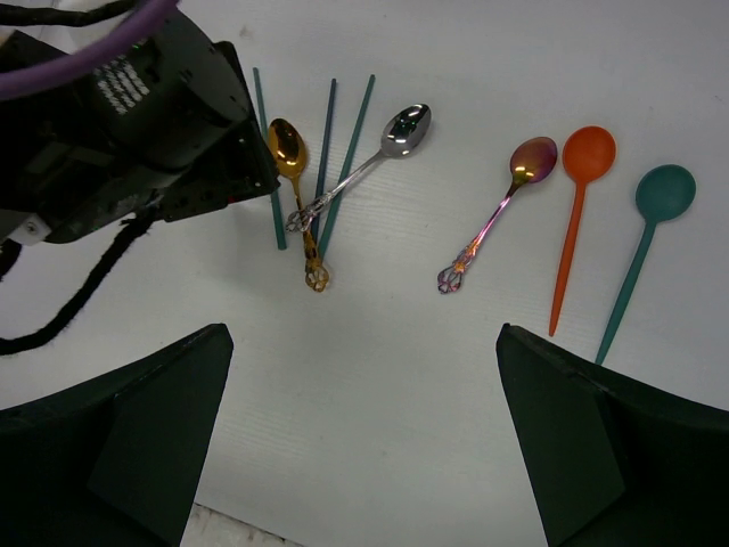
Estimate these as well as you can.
<question>Between the silver spoon at x=406, y=130 and the gold spoon at x=287, y=147, which would min() with key set to pixel x return, the gold spoon at x=287, y=147 or the silver spoon at x=406, y=130?</question>
<answer>The gold spoon.</answer>
<question>In the camera image, is it false that the iridescent purple spoon at x=535, y=158 isn't on the teal spoon at x=666, y=190's left?</question>
<answer>Yes.</answer>
<question>Which arrow key, right or left, moves a cursor on this image from the iridescent purple spoon at x=535, y=158 toward the teal spoon at x=666, y=190?</question>
<answer>Right.</answer>
<question>If this photo were flipped vertically, would the orange spoon at x=588, y=156 appear on the right or left side of the gripper?</question>
<answer>Right.</answer>
<question>If the robot finishes with the orange spoon at x=588, y=156 and moves on to the silver spoon at x=406, y=130, is its sideways motion in the image to the right or left?</question>
<answer>Left.</answer>
